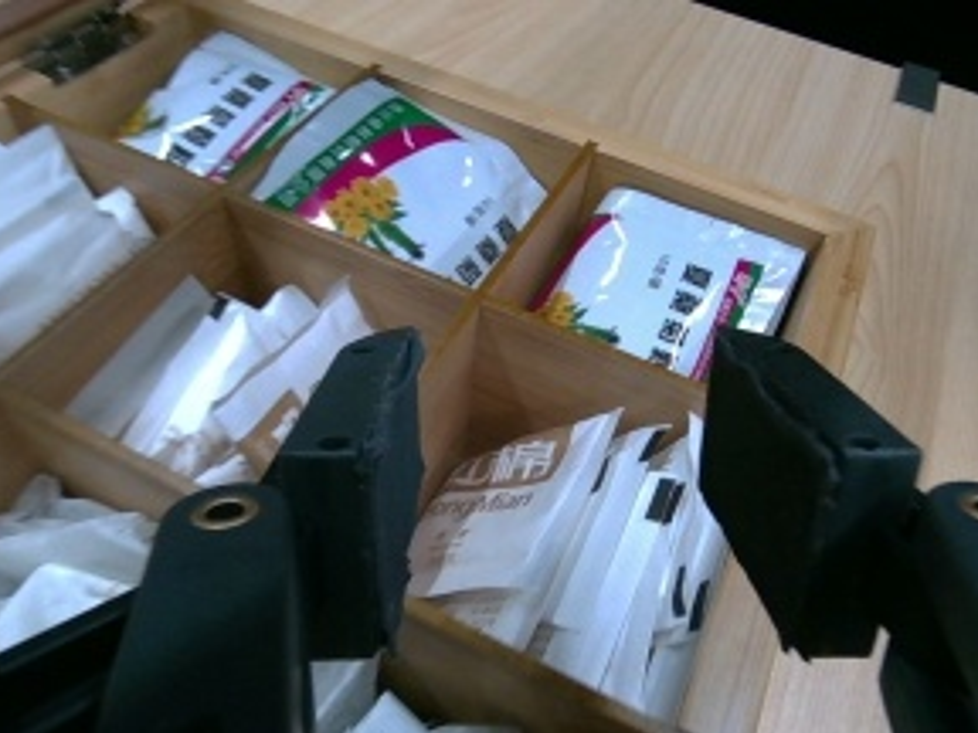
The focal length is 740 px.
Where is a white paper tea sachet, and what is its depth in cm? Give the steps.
Location: (670, 273)
Edges: (573, 248), (777, 324)
Apparent size = sqrt((777 - 573)^2 + (324 - 248)^2) = 218 px
Real size ≈ 5.7 cm
Depth = focal length * real size / apparent size = 740 * 5.7 / 218 = 19.3 cm
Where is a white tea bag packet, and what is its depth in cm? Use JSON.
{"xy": [236, 96], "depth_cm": 20.8}
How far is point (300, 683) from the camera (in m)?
0.057
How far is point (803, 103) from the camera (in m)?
0.377
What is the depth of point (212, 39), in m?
0.227
